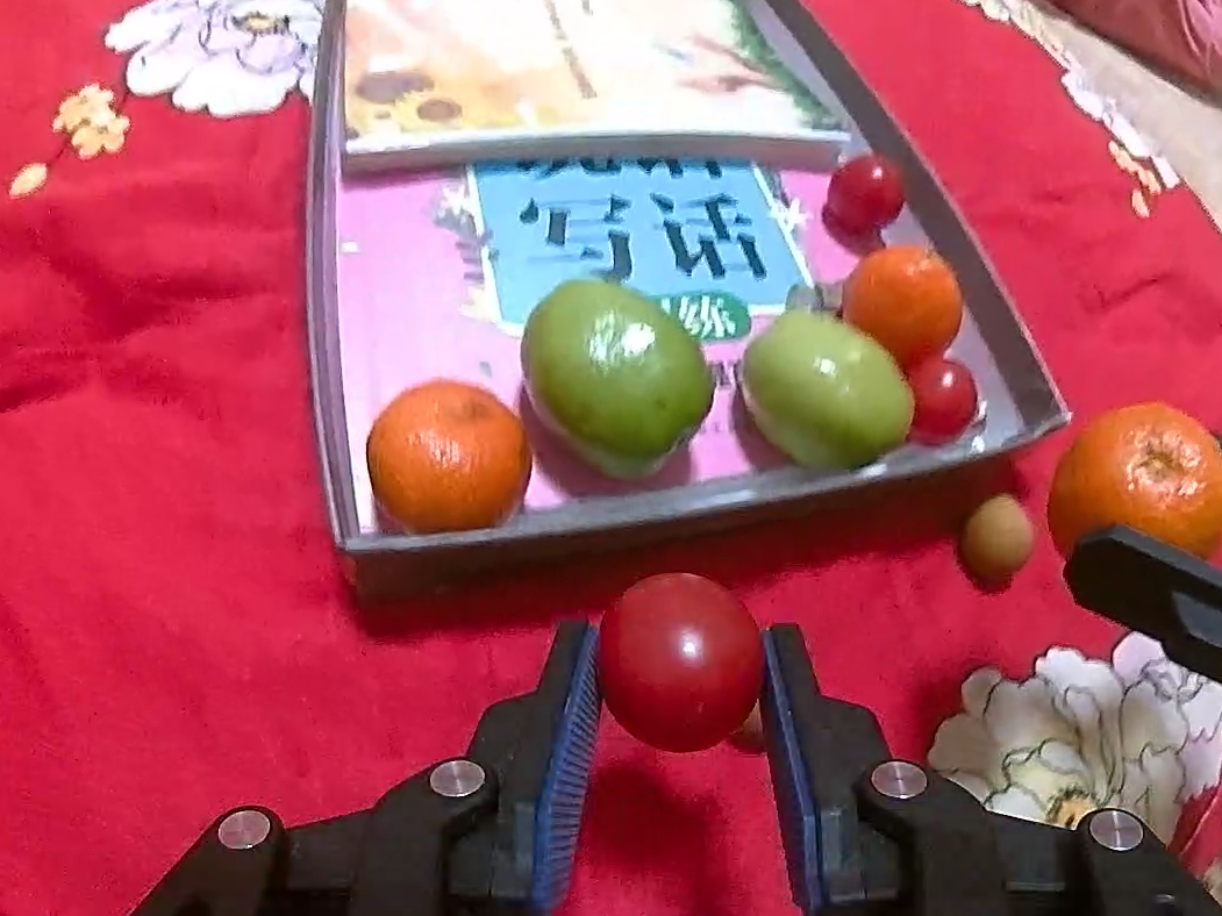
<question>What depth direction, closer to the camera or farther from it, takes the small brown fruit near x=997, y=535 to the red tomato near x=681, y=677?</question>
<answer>closer</answer>
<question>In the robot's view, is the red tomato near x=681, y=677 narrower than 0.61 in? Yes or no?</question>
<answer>no</answer>
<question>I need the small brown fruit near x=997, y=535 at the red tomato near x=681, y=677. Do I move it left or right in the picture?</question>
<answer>left</answer>
